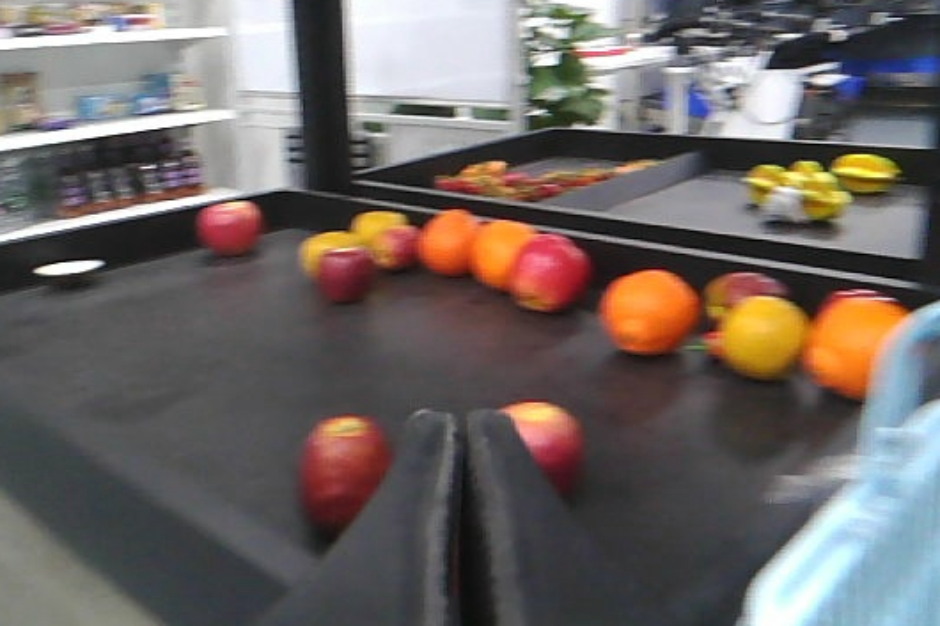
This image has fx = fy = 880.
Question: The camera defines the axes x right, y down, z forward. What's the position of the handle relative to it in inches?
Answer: 7.0, 2.1, 14.1

